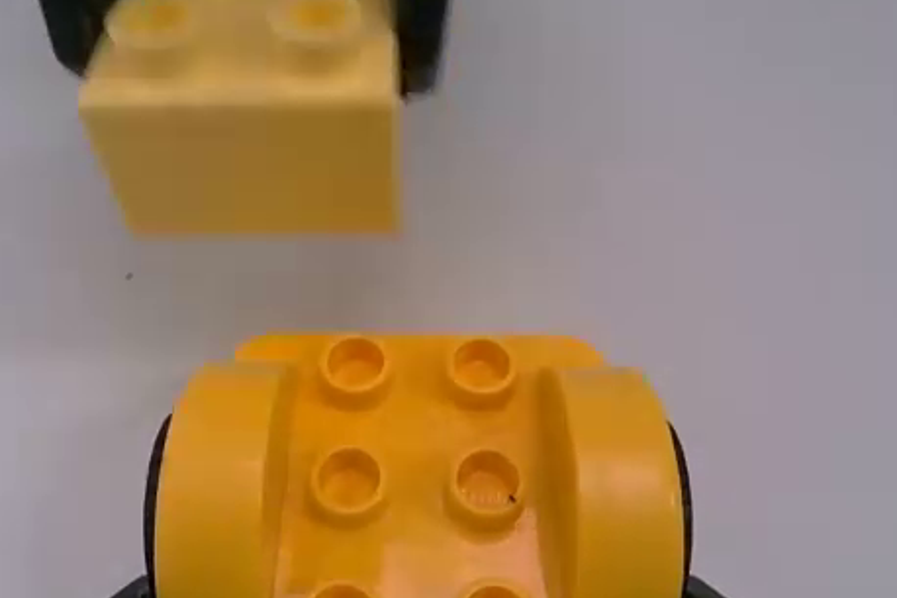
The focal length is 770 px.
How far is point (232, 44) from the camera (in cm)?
8.0
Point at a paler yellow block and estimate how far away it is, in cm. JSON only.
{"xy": [241, 95], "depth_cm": 7.5}
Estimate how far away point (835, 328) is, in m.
0.131
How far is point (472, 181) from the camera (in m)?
0.150
